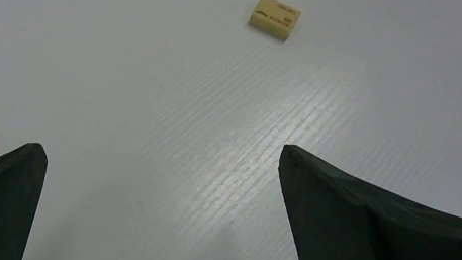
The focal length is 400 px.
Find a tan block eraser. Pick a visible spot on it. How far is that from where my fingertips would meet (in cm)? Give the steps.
Where the fingertips would meet: pixel (160, 153), depth ≈ 14.9 cm
Tan block eraser: pixel (272, 17), depth ≈ 29.2 cm
Forward = object depth - fingertip depth = 29.2 - 14.9 = 14.3 cm
Right of the fingertips ≈ 7.7 cm
Down from the fingertips ≈ -8.4 cm
Straight-line distance = sqrt(forward^2 + right^2 + down^2) = sqrt(14.3^2 + 7.7^2 + (-8.4)^2) = 18.3 cm
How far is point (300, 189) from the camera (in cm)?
12.6
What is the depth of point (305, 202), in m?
0.121
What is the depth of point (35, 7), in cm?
30.6
